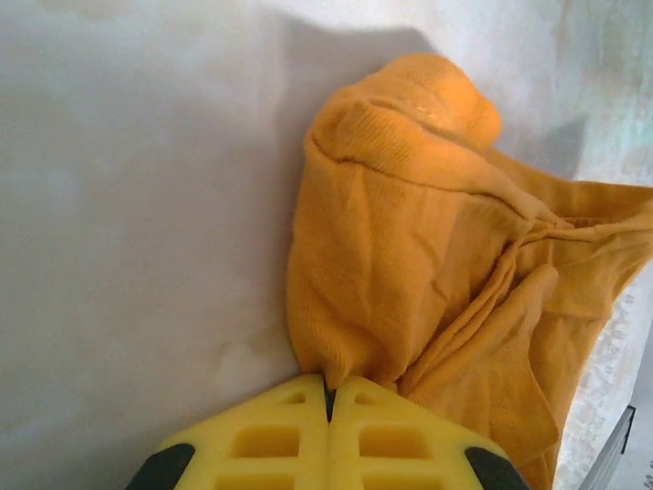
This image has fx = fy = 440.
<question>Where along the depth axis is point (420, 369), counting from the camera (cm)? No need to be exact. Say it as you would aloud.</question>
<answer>Eleven centimetres</answer>
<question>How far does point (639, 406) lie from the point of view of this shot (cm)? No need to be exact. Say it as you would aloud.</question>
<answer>Sixty-five centimetres</answer>
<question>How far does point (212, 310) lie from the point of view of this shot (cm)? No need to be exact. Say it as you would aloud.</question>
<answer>Seven centimetres</answer>
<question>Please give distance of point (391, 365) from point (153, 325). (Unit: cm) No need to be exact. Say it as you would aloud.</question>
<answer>Five centimetres</answer>
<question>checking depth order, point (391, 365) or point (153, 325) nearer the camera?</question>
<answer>Point (153, 325)</answer>
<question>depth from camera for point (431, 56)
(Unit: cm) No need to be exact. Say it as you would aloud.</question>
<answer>Eight centimetres</answer>
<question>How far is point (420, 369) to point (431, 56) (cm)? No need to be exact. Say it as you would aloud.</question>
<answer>Seven centimetres</answer>
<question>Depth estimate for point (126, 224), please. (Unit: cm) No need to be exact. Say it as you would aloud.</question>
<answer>Six centimetres</answer>
